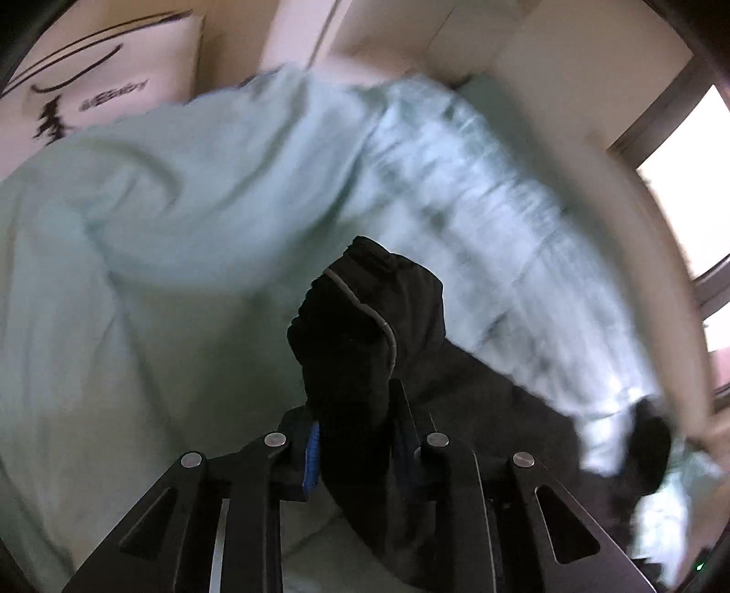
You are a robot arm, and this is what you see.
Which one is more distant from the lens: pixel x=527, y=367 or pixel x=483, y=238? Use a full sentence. Between pixel x=527, y=367 and pixel x=483, y=238, the one lying at greater depth is pixel x=483, y=238.
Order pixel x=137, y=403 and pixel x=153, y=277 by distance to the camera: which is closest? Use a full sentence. Between pixel x=137, y=403 and pixel x=153, y=277, the one that comes first in depth is pixel x=137, y=403.
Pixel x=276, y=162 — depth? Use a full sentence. Seen from the camera, pixel x=276, y=162 lies at a depth of 19.0 centimeters.
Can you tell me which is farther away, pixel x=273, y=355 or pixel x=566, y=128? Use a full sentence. Of the pair pixel x=273, y=355 and pixel x=566, y=128, the one farther out is pixel x=566, y=128.
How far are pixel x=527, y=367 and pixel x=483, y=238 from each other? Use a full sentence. The distance of pixel x=527, y=367 from pixel x=483, y=238 is about 15.3 centimeters.
